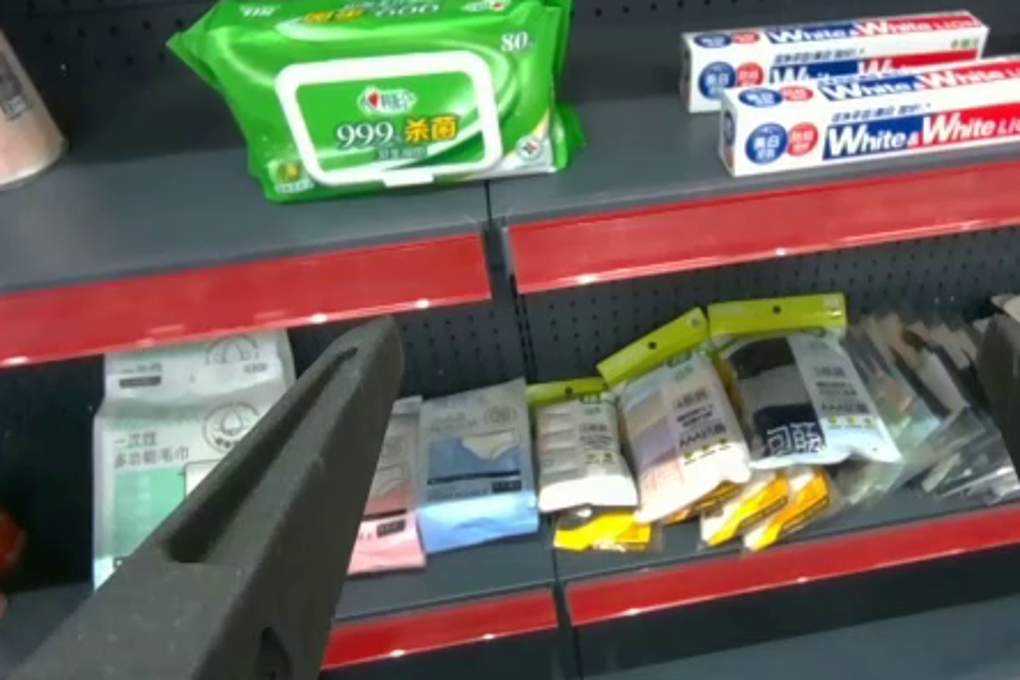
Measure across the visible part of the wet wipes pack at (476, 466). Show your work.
True size ≈ 10.9 cm
Endpoints: (423, 471), (531, 461)
Apparent size = √((531 - 423)² + (471 - 461)²) = 108 px
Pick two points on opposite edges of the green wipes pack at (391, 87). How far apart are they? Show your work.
True size ≈ 18.1 cm
Endpoints: (229, 102), (558, 73)
Apparent size = √((558 - 229)² + (102 - 73)²) = 330 px
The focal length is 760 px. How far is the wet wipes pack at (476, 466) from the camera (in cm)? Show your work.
Distance = focal length · true size / apparent size = 760 · 10.9 / 108 = 76.7 cm
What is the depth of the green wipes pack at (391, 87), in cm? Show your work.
Distance = focal length · true size / apparent size = 760 · 18.1 / 330 = 41.7 cm
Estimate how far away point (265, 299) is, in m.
0.432
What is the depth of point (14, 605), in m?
0.755
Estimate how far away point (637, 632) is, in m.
1.052
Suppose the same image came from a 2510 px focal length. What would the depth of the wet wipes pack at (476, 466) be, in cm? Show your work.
Distance = focal length · true size / apparent size = 2510 · 10.9 / 108 = 253.3 cm
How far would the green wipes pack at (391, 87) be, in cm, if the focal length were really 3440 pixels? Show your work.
Distance = focal length · true size / apparent size = 3440 · 18.1 / 330 = 188.7 cm
